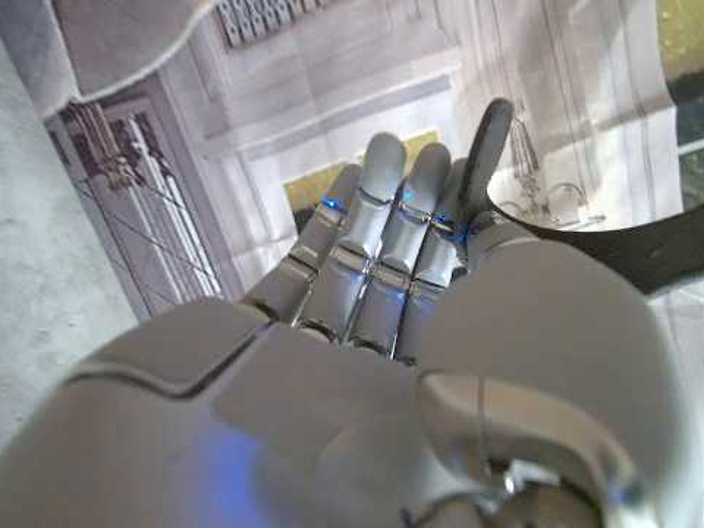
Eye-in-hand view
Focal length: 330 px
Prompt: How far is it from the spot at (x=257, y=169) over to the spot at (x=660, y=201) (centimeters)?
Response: 38.2 cm.

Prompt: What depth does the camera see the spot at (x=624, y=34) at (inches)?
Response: 10.2 in.

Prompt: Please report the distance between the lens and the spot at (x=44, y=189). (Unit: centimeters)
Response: 42.7 cm.

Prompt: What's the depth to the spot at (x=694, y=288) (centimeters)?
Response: 26.8 cm.

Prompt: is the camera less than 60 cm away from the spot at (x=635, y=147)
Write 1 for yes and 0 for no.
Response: 1

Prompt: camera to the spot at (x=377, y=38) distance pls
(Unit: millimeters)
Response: 306 mm.

